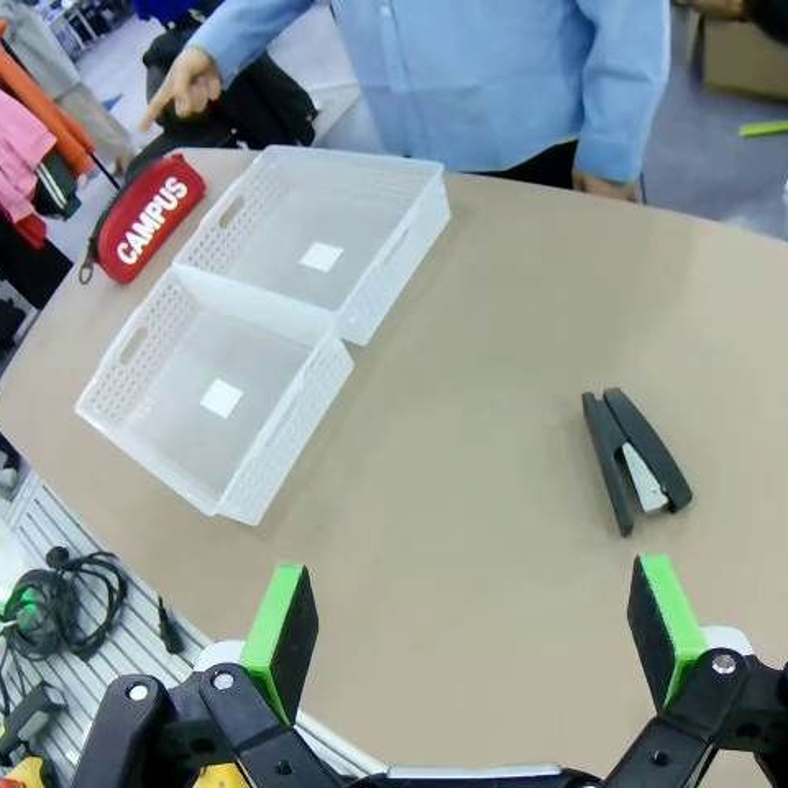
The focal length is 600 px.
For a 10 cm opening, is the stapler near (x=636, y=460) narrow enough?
Yes.

